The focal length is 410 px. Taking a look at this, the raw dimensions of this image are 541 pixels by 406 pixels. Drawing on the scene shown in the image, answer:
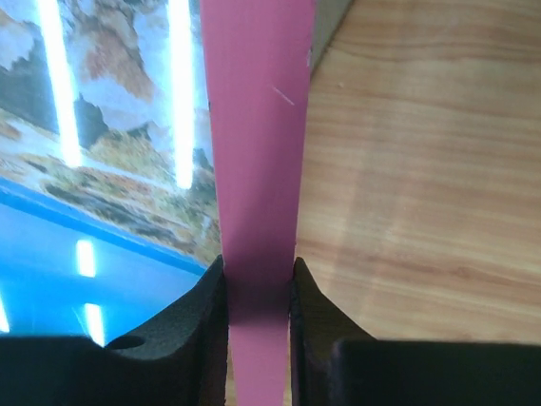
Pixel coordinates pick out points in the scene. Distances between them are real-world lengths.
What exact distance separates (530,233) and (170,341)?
0.223 meters

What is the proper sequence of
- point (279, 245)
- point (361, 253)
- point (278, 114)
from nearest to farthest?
point (278, 114), point (279, 245), point (361, 253)

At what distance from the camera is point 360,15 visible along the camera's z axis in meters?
0.185

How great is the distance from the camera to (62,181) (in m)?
0.258

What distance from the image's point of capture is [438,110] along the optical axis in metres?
0.200

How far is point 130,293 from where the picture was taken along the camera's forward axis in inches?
11.75

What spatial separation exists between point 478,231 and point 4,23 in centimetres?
27.8

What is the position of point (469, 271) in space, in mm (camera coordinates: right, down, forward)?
(121, 42, 244)

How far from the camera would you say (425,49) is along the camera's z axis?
0.187 m

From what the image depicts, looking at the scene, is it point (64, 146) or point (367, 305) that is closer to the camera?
point (64, 146)

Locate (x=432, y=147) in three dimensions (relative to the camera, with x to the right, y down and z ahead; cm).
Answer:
(8.4, -2.9, 21.0)

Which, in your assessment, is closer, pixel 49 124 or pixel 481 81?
pixel 481 81

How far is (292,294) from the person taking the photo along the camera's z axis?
0.359ft

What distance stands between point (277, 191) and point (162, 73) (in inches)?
5.66

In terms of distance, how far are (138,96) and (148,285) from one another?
5.37 inches

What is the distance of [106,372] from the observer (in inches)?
1.33

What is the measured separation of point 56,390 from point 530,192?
0.239 metres

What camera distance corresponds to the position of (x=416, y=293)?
10.18 inches

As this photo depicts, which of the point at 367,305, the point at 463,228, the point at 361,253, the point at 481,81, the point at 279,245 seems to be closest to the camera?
the point at 279,245

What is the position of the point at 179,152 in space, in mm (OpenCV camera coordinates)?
(-52, -29, 236)

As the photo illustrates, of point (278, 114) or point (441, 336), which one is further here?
point (441, 336)

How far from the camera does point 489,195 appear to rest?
0.217 metres

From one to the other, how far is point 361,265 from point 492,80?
4.97 inches
